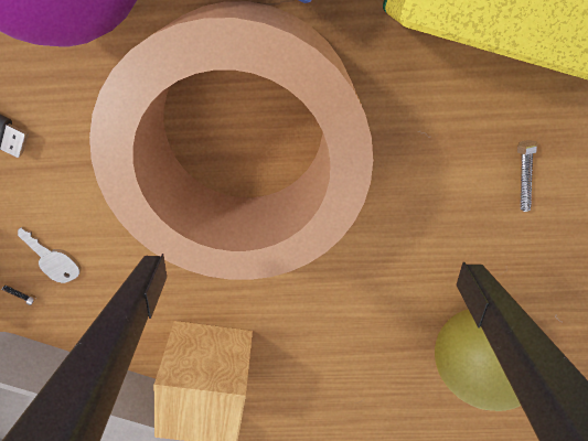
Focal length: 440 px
the key seen at [52, 258] ↔ the ball seen at [472, 365] distance:
24 cm
the ball seen at [472, 365] camera range:
23 cm
spatial distance point [517, 183] to the block seen at [202, 384]:
20 cm
